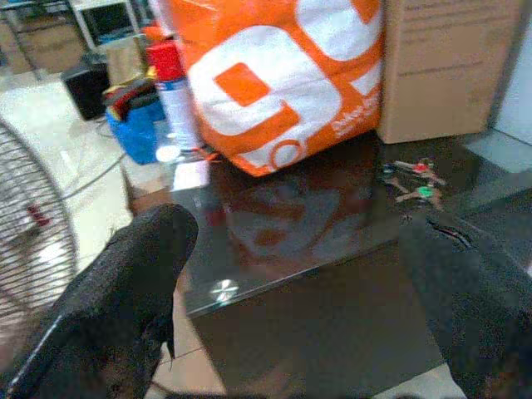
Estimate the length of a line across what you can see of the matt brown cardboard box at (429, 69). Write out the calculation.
Physical size ≈ 18.1 cm
Opposite edges: (385, 67), (501, 74)
Size in the image = sqrt((501 - 385)^2 + (74 - 67)^2) = 116 px
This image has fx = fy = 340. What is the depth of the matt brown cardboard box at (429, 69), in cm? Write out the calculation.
Depth = focal length * physical size / size in the image = 340 * 18.1 / 116 = 53.1 cm
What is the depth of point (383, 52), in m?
0.509
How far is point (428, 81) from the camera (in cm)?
50.2
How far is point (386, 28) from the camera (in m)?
0.484
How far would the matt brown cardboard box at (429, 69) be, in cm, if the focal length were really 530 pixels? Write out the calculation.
Depth = focal length * physical size / size in the image = 530 * 18.1 / 116 = 82.7 cm
